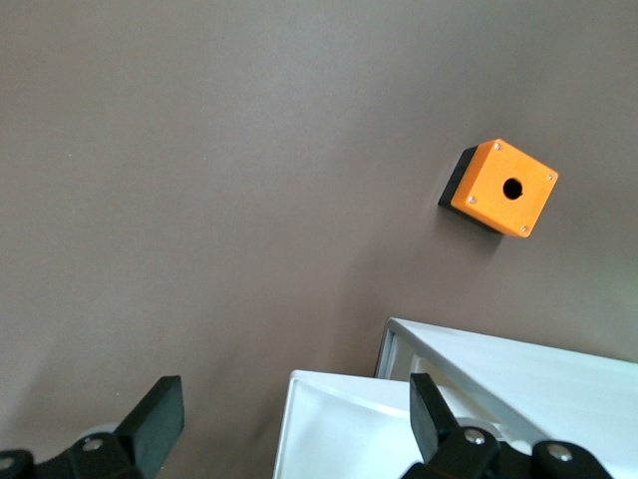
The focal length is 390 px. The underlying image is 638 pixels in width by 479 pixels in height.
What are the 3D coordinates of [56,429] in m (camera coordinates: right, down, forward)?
(-0.275, 0.196, 0.397)

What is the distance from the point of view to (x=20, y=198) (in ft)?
1.23

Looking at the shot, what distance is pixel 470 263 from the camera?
44.4 centimetres

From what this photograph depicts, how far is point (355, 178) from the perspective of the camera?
41.9cm

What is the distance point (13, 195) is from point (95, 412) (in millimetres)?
236

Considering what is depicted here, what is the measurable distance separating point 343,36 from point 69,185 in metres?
0.32

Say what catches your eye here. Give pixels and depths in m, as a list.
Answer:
- orange box (498, 189): 0.377 m

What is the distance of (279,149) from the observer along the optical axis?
0.41 metres

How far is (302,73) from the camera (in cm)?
40.2

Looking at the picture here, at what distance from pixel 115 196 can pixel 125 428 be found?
32.7 cm

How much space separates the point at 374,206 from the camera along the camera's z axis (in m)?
0.42

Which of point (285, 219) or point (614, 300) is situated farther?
point (614, 300)

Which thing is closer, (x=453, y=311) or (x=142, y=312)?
(x=142, y=312)

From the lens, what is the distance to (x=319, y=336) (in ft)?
1.40

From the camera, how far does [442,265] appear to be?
0.44 metres

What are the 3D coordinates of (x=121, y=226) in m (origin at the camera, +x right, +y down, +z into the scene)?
(-0.204, -0.015, 0.390)

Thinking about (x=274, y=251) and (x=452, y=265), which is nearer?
(x=274, y=251)

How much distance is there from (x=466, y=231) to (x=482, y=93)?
0.15m
